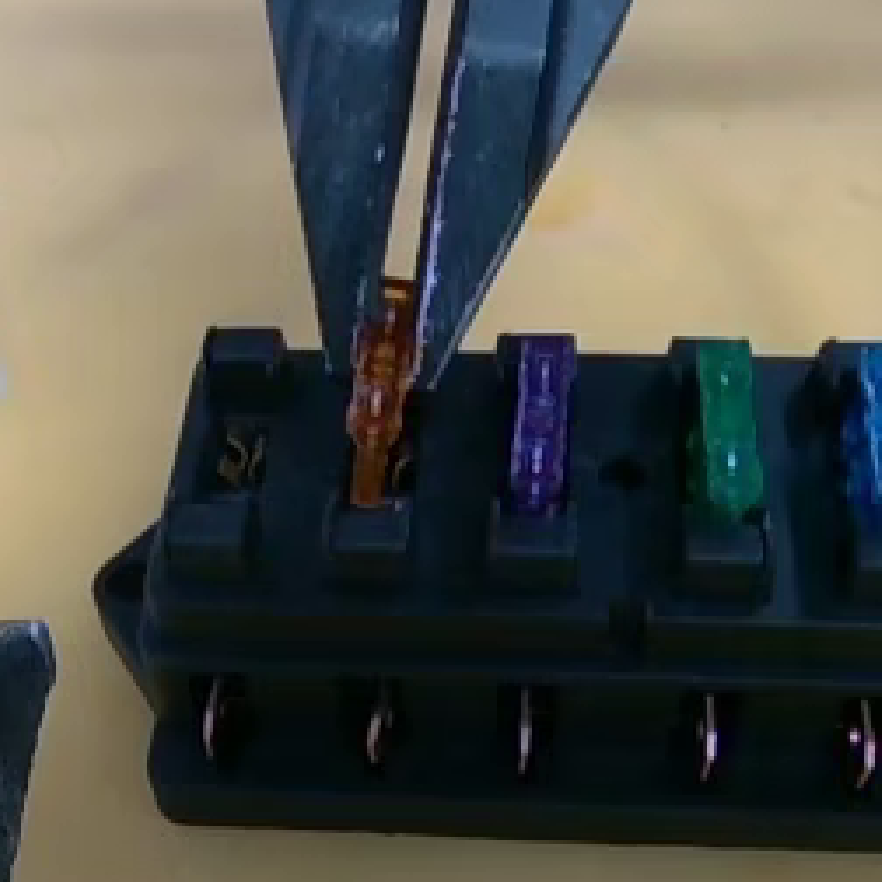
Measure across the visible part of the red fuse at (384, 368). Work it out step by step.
Actual span ≈ 2.2 cm
Endpoints: (371, 507), (393, 280)
Apparent span = sqrt((393 - 371)^2 + (507 - 280)^2) = 228 px
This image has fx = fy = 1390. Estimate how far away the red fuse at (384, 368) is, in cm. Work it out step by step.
Depth = focal length * actual span / apparent span = 1390 * 2.2 / 228 = 13.4 cm
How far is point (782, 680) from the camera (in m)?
0.133
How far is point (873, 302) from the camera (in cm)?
19.3
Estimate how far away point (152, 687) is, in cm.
14.5
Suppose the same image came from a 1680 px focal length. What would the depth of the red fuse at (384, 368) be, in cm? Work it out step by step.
Depth = focal length * actual span / apparent span = 1680 * 2.2 / 228 = 16.2 cm
